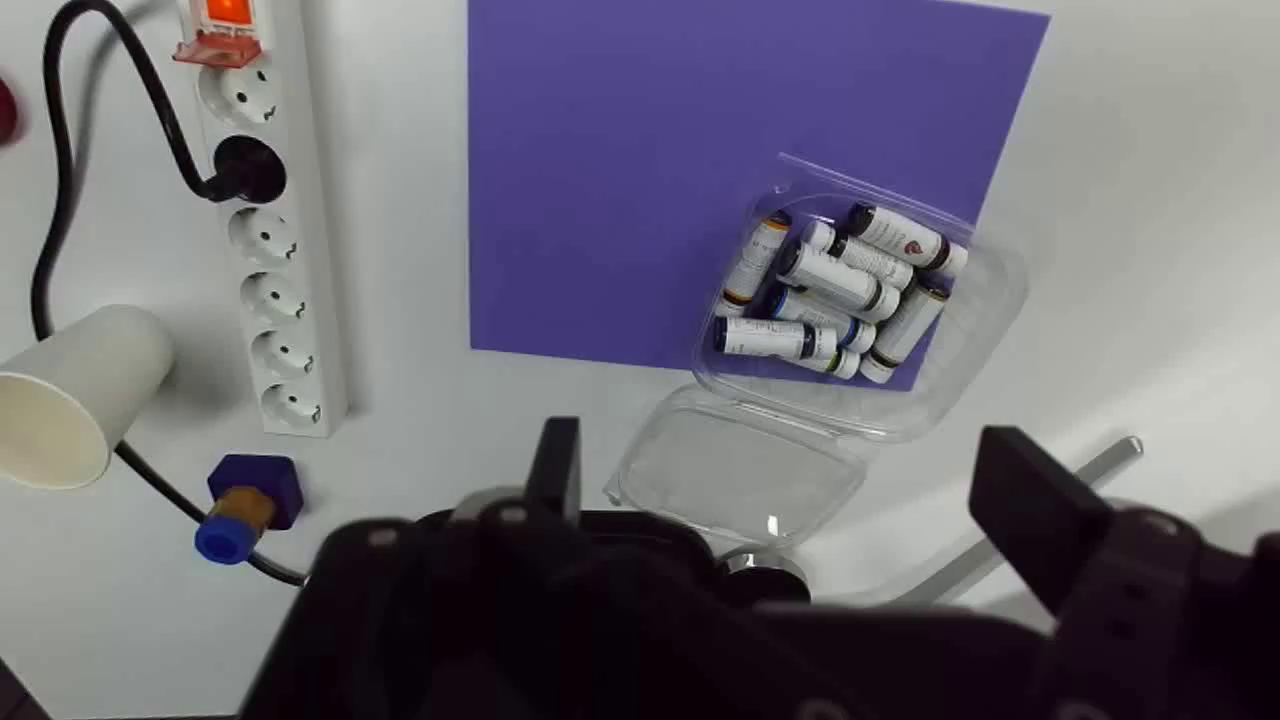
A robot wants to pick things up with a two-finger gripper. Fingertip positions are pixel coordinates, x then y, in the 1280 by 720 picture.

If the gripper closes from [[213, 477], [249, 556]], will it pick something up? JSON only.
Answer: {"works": true}

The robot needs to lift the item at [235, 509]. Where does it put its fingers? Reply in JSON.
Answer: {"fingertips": [[199, 499], [279, 535]]}

